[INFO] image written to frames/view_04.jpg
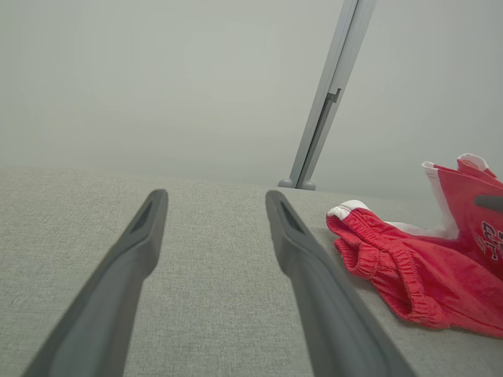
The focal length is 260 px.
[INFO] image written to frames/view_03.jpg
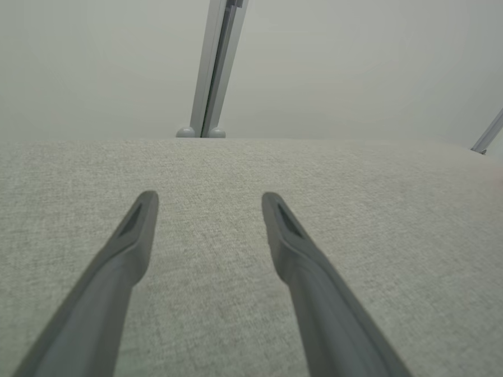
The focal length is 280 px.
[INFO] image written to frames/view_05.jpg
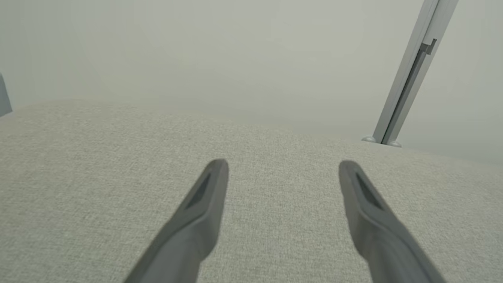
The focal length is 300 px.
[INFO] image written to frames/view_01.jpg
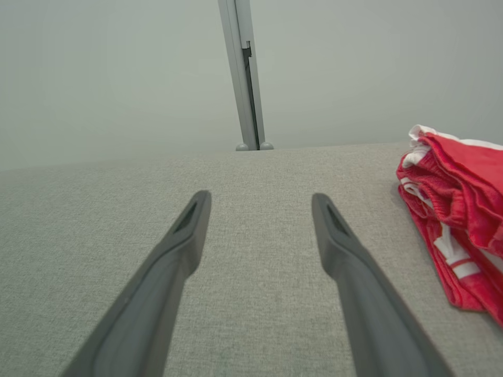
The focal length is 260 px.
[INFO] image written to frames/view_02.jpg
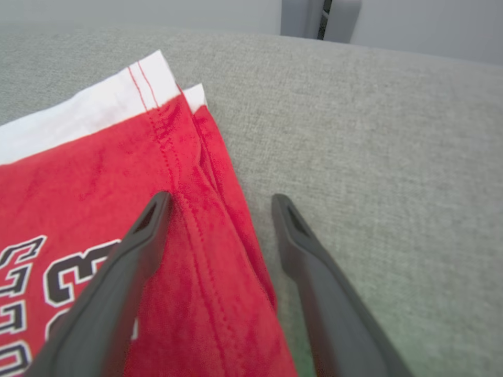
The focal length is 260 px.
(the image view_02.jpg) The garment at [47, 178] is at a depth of 4.2 inches.
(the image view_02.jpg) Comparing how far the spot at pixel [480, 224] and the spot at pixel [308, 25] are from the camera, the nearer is the spot at pixel [480, 224].
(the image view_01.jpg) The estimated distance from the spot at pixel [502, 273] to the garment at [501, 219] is 1.8 inches.
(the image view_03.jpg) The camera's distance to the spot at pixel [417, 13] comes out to 25.1 inches.
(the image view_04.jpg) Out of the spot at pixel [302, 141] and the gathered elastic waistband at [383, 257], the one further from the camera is the spot at pixel [302, 141].
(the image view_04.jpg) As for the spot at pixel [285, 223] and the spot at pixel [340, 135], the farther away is the spot at pixel [340, 135].
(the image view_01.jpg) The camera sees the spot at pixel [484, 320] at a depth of 6.4 inches.
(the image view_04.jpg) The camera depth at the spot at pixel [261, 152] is 28.4 inches.
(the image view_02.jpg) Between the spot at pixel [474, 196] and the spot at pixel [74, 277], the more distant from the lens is the spot at pixel [474, 196].
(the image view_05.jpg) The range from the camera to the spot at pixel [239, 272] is 8.4 inches.
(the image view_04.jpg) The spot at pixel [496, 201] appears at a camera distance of 10.1 inches.
